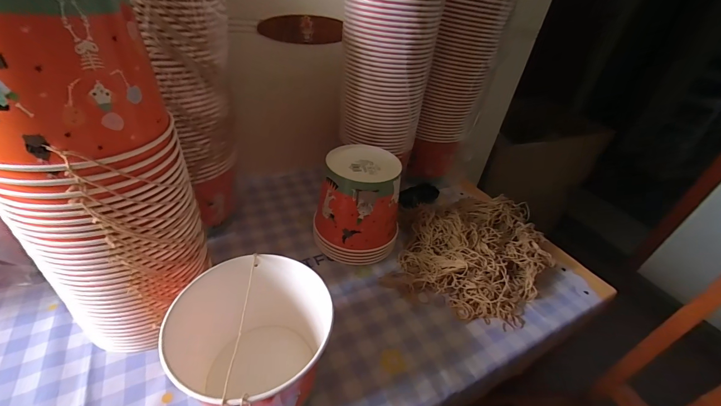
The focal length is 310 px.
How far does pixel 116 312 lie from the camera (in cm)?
35.9

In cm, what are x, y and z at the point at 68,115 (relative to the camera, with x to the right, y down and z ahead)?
(-22.4, -6.7, 24.1)

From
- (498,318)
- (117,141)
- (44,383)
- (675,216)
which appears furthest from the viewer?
(675,216)

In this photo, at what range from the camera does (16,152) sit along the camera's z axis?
0.788 ft

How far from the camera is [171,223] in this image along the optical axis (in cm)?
34.9

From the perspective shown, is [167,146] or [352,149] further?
[352,149]

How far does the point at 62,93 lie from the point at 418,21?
47.1 centimetres

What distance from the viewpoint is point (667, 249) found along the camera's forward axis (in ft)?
4.564

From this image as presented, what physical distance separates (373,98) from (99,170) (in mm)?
427

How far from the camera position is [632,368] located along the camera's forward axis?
651 millimetres

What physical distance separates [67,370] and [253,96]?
2.462ft

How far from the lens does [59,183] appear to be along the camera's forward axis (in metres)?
0.258

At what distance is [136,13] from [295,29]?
11.94 inches

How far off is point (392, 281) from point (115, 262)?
0.384 metres

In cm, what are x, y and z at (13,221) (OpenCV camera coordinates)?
(-31.9, 1.7, 28.8)

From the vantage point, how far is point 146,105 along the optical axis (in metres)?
0.292

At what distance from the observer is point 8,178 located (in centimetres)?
25.4

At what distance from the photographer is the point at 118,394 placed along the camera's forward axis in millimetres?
367

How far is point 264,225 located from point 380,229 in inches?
9.61

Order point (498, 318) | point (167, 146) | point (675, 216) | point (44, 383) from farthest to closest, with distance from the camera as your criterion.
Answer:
point (675, 216) > point (498, 318) > point (44, 383) > point (167, 146)

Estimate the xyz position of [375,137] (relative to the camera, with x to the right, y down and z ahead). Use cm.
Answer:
(2.9, -12.8, 61.5)

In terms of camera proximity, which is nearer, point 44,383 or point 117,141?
point 117,141

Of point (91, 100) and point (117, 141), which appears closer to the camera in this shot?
point (91, 100)
